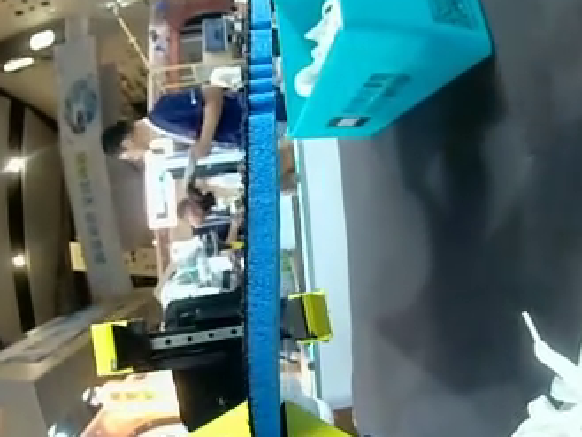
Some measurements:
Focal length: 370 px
What's the z-distance of the point at 520,124 from the camera?
Options: 122 millimetres | 259 millimetres | 550 millimetres | 58 millimetres
259 millimetres
What's the z-distance of the point at 333,289 from the camera?
Options: 2104 millimetres | 1296 millimetres | 798 millimetres
1296 millimetres
What's the z-distance of the point at 467,168 from the camera?
Options: 213 millimetres | 349 millimetres
349 millimetres
What's the z-distance of the point at 105,191 from the camera?
Options: 9622 millimetres | 6252 millimetres
6252 millimetres
What's the z-distance of the point at 363,27 from the camera?
Options: 260 millimetres | 381 millimetres
260 millimetres
What's the z-distance of the point at 405,264 from the camera?
Options: 526 millimetres | 265 millimetres
526 millimetres
